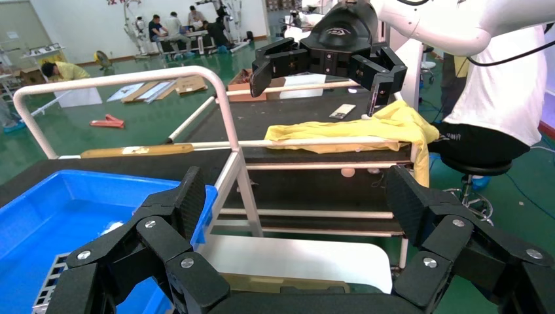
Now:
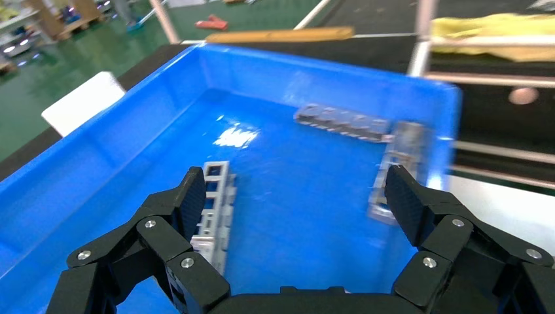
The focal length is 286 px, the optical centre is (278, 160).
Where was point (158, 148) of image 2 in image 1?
[19, 252]
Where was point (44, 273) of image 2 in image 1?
out of view
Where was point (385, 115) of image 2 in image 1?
hidden
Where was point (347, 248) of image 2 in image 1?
[150, 294]
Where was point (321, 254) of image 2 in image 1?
[132, 301]
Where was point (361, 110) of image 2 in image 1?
hidden
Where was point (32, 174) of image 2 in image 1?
out of view
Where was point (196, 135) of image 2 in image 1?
[55, 237]
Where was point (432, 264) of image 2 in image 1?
on the gripper
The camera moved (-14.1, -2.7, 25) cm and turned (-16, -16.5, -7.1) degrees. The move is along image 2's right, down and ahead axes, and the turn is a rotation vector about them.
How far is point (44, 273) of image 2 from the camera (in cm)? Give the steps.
Same point in image 1: out of view, so can't triangulate
Depth by eye: about 27.8 cm
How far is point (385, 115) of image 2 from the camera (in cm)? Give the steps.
Same point in image 1: hidden, so can't triangulate
Depth by eye: about 35.8 cm
